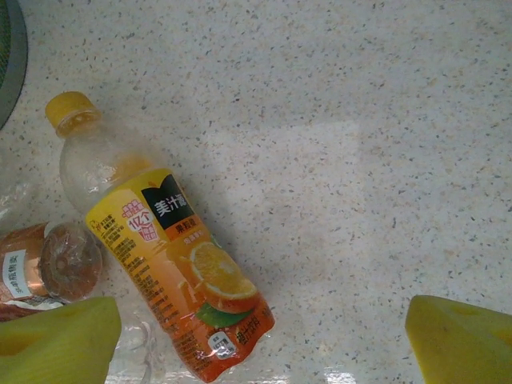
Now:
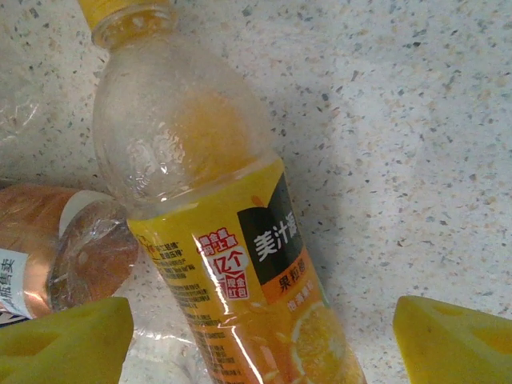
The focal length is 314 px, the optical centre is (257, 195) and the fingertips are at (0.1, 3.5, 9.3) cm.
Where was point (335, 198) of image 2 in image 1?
[221, 195]
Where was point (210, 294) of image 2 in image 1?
[135, 240]
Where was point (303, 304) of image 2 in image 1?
[195, 241]
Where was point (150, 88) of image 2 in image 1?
[88, 146]
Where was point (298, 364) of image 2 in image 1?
[197, 274]
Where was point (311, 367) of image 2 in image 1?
[208, 276]
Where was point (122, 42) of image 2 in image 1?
[71, 129]
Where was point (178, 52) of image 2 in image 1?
[103, 127]
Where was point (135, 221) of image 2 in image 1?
[88, 212]
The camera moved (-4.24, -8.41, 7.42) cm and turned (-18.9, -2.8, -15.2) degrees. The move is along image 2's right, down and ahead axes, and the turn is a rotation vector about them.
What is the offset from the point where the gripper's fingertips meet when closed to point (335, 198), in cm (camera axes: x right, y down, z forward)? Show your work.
In image 1: (221, 195)
Lens distortion: small
Without the rotation = (221, 195) rotated by (18.9, 2.8, 15.2) degrees = (250, 81)
Parallax in y = 81 - 198 = -117 px
Pixels from centre = 81 - 195 = -114 px
Depth = (focal length * move down - pixels from centre * move ahead) / parallax = (314 * (-8.41) - (-114) * 7.42) / (-117) = (-2640.74 - (-845.88)) / (-117) = -1794.86 / (-117) = 15.3 cm
Right of the camera = (x - centre x) * depth / focal length = (335 - 257) * 15.3 / 314 = 3.8 cm
Down from the camera = (y - centre y) * depth / focal length = (198 - 195) * 15.3 / 314 = 0.1 cm
From the fingertips = (right, down, depth) - fingertips = (3.8, 0.1, 15.3) - (0.1, 3.5, 9.3) = (3.7, -3.4, 6.0) cm
If I closed now, would that point be between the fingertips? no
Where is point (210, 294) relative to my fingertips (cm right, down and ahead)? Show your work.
In image 1: (135, 240)
Lens distortion: small
Without the rotation = (135, 240) rotated by (18.9, 2.8, 15.2) degrees = (156, 105)
Parallax in y = 105 - 294 = -189 px
Pixels from centre = 105 - 195 = -90 px
Depth = (focal length * move down - pixels from centre * move ahead) / parallax = (314 * (-8.41) - (-90) * 7.42) / (-189) = (-2640.74 - (-667.8)) / (-189) = -1972.94 / (-189) = 10.4 cm
Right of the camera = (x - centre x) * depth / focal length = (210 - 257) * 10.4 / 314 = -1.6 cm
Down from the camera = (y - centre y) * depth / focal length = (294 - 195) * 10.4 / 314 = 3.3 cm
From the fingertips = (right, down, depth) - fingertips = (-1.6, 3.3, 10.4) - (0.1, 3.5, 9.3) = (-1.7, -0.2, 1.1) cm
If I closed now, would that point be between the fingertips? maybe
